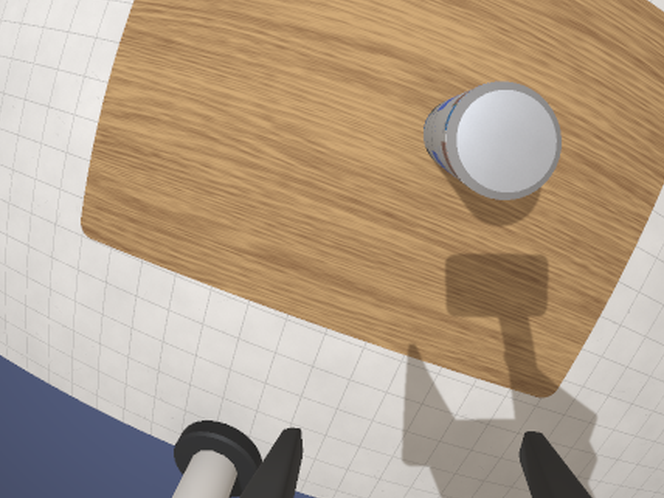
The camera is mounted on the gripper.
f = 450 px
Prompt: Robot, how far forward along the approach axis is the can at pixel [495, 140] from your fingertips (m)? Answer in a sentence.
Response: The can at pixel [495, 140] lies ahead of the gripper tips, along the gripper axis, by 0.107 m.

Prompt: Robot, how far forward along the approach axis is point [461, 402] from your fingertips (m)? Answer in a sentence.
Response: Point [461, 402] lies ahead of the gripper tips, along the gripper axis, by 0.234 m.

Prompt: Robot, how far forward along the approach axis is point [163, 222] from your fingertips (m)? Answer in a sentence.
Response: Point [163, 222] lies ahead of the gripper tips, along the gripper axis, by 0.240 m.

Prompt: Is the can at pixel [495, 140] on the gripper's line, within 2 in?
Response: No.

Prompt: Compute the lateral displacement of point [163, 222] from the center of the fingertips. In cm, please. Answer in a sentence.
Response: Measured sideways from the fingers, the position of point [163, 222] is 18.5 cm to the left.

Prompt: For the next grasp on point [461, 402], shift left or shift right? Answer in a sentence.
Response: Relative to the gripper, point [461, 402] is on the right.

